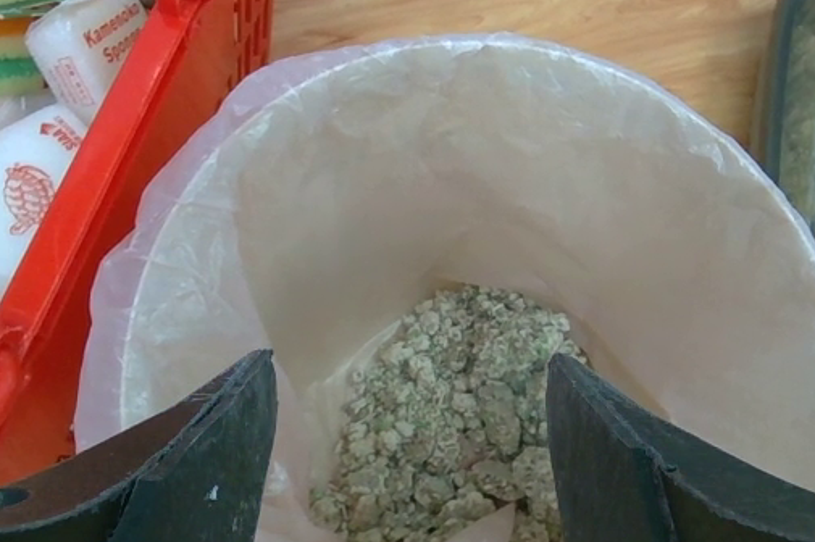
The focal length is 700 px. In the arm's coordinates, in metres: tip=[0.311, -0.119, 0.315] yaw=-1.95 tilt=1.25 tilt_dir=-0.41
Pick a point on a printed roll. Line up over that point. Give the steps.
Printed roll: at (83, 37)
Spot straight below the gripper: (365, 478)
Gap right in the image ≈ -0.146 m
Gap up in the image ≈ 0.187 m
Image right, in the arm's axes = (cos(yaw), sin(yaw)) = (cos(-1.95), sin(-1.95)) = (-0.370, -0.929)
Image up, in the arm's axes = (-sin(yaw), cos(yaw)) = (0.929, -0.370)
Move = gap right × image right + gap up × image up = -0.146 × (-0.370, -0.929) + 0.187 × (0.929, -0.370) = (0.228, 0.066) m
Goal = tip + move = (0.311, -0.119) + (0.228, 0.066) = (0.539, -0.053) m
Length of the move = √(0.228² + 0.066²) = 0.237 m
Lined up to begin with (within 0.02 m)? 0.237 ≥ 0.02, so no
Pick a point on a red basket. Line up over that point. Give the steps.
Red basket: at (12, 379)
Spot straight below the gripper: (365, 478)
Gap right in the image ≈ -0.108 m
Gap up in the image ≈ 0.007 m
Image right, in the arm's axes = (cos(yaw), sin(yaw)) = (cos(-1.95), sin(-1.95)) = (-0.370, -0.929)
Image up, in the arm's axes = (-sin(yaw), cos(yaw)) = (0.929, -0.370)
Move = gap right × image right + gap up × image up = -0.108 × (-0.370, -0.929) + 0.007 × (0.929, -0.370) = (0.046, 0.098) m
Goal = tip + move = (0.311, -0.119) + (0.046, 0.098) = (0.357, -0.021) m
Length of the move = √(0.046² + 0.098²) = 0.108 m
Lined up to begin with (within 0.02 m)? 0.108 ≥ 0.02, so no
